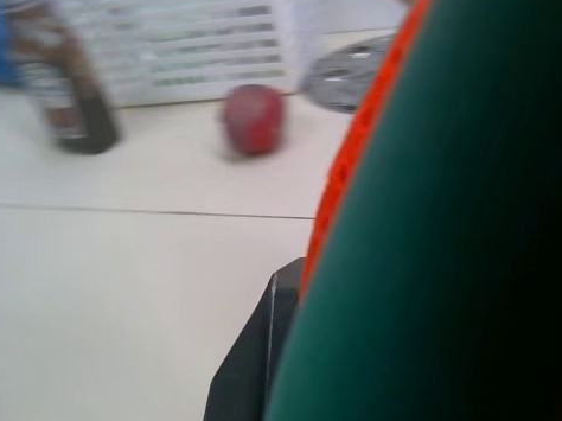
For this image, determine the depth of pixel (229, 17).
461 mm.

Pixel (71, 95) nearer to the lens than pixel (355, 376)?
No.

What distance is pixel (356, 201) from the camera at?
62 mm.

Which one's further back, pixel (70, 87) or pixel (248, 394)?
Pixel (70, 87).

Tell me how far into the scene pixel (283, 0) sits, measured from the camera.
439 mm.

